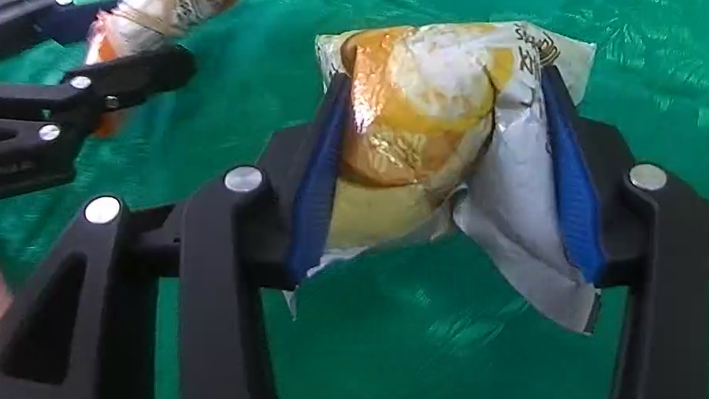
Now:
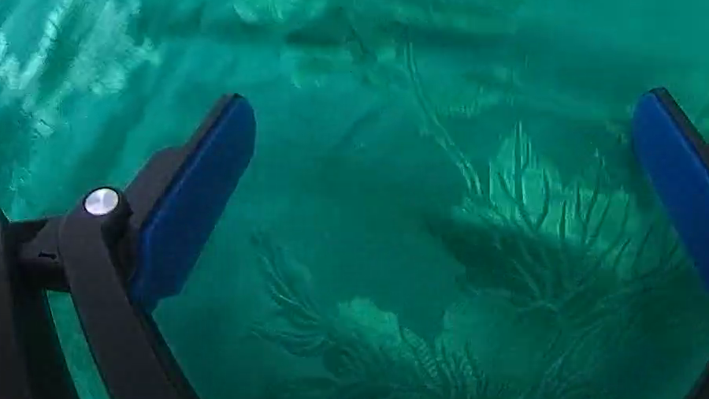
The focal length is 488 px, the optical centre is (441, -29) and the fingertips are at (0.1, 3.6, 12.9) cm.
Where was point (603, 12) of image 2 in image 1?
out of view
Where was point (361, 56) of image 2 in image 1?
out of view
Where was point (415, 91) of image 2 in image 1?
[353, 5]
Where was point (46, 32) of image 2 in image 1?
out of view
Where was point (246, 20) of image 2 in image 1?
out of view
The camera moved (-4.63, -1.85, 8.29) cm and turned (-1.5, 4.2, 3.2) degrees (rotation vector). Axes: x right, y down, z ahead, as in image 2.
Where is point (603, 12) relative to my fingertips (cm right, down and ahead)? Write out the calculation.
In image 1: out of view, so can't triangulate
Estimated depth ~ 13.5 cm
Right of the camera ~ 4.7 cm
Down from the camera ~ 1.2 cm
Offset = (right, down, depth) - fingertips = (4.7, 1.2, 13.5) - (0.1, 3.6, 12.9) = (4.6, -2.4, 0.6) cm
Between the fingers? no
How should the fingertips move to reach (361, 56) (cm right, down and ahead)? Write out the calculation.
In image 1: out of view, so can't triangulate
Estimated depth ~ 13.6 cm
Right of the camera = (x - centre x) * depth / focal length = (361 - 441) * 13.6 / 488 = -2.2 cm
Down from the camera = (y - centre y) * depth / focal length = (56 - (-29)) * 13.6 / 488 = 2.4 cm
Offset = (right, down, depth) - fingertips = (-2.2, 2.4, 13.6) - (0.1, 3.6, 12.9) = (-2.3, -1.2, 0.7) cm
Between the fingers? maybe
